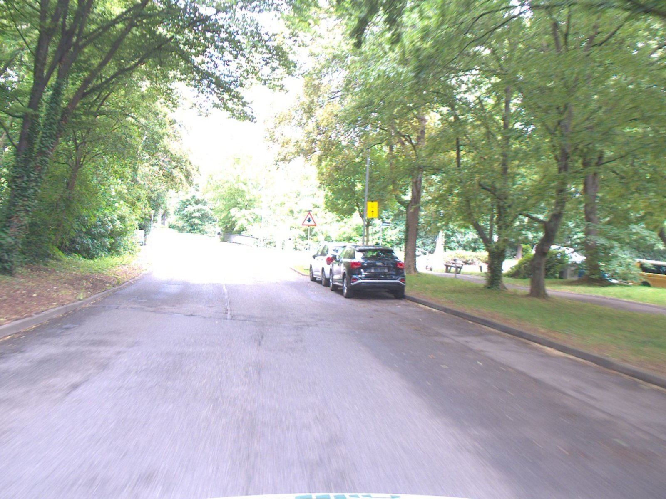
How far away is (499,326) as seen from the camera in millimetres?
12973

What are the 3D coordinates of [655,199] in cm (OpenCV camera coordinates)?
(1036, -154, 2192)

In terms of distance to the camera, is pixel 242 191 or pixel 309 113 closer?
pixel 309 113

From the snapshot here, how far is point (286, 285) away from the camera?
24.0 m

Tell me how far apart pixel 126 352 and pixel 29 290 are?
6.84m

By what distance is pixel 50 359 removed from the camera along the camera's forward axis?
8.80m

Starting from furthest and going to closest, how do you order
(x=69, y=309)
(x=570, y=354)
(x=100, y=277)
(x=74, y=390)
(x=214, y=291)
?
1. (x=100, y=277)
2. (x=214, y=291)
3. (x=69, y=309)
4. (x=570, y=354)
5. (x=74, y=390)

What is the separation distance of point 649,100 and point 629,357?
7386mm

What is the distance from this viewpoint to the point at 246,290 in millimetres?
21939

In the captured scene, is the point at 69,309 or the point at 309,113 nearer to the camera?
the point at 69,309

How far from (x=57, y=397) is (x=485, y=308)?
11.4m

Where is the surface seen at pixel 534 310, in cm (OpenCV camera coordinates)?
(471, 136, 1593)

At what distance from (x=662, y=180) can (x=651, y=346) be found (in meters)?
10.2

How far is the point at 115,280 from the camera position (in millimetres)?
23673

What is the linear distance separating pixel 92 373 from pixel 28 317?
4.91 meters

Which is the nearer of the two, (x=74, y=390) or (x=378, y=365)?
(x=74, y=390)

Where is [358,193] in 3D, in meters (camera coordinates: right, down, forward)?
(1.42, -3.04, 37.91)

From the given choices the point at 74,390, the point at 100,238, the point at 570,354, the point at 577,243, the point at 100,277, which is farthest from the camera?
the point at 577,243

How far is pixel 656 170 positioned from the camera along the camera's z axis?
754 inches

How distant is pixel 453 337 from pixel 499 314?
3356 millimetres

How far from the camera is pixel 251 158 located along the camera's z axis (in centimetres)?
7426

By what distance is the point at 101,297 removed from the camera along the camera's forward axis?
17360 millimetres

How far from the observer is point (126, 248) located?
34021mm
